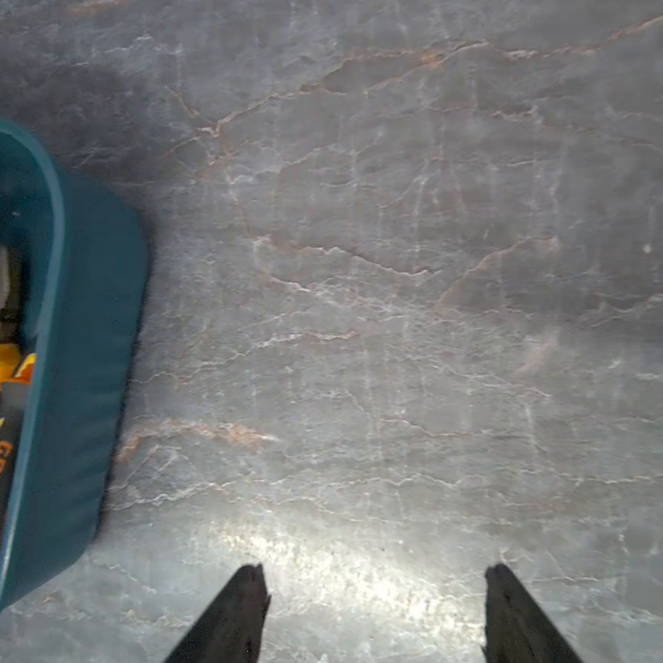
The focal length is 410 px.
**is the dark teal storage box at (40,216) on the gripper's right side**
No

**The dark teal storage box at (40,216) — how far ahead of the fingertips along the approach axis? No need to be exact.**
21 centimetres

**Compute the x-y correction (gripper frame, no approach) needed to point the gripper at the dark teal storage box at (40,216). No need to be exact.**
21 centimetres left; 5 centimetres up

